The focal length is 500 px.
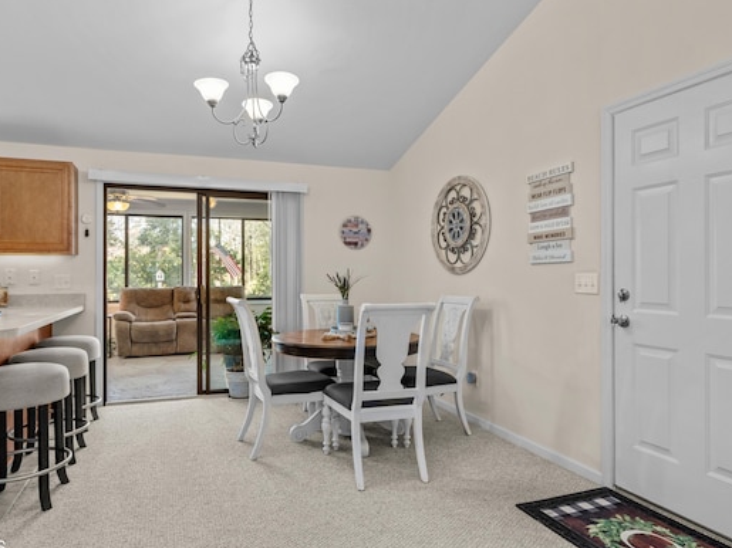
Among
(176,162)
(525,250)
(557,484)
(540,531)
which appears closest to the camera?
(540,531)

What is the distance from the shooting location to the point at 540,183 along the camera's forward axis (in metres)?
3.28

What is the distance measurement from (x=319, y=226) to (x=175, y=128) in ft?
5.35

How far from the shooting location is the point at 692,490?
94.8 inches

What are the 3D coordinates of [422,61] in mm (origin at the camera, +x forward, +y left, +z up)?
(3713, -410, 1560)

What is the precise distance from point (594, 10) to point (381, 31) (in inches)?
49.9

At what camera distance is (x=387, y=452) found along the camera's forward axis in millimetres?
3255

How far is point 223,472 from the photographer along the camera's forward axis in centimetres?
286

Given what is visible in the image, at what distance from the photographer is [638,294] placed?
2652 millimetres

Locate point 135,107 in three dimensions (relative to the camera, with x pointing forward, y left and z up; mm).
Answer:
(3762, 1786, 1294)

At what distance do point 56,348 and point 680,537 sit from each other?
3478 millimetres

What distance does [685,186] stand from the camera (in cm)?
241

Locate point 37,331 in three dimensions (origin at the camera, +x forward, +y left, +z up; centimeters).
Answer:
(366, 251, -44)

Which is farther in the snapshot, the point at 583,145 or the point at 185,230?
the point at 185,230

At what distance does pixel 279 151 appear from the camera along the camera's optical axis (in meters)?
4.65

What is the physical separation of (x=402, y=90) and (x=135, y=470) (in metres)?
3.31

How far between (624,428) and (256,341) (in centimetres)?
209

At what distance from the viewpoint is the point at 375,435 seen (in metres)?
3.59

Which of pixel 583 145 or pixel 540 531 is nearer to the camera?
pixel 540 531

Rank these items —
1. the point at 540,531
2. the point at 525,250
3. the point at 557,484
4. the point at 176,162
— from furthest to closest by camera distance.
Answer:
1. the point at 176,162
2. the point at 525,250
3. the point at 557,484
4. the point at 540,531

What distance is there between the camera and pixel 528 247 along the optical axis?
3.39 metres

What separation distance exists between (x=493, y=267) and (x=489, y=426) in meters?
1.17

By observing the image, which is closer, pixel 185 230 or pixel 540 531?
pixel 540 531
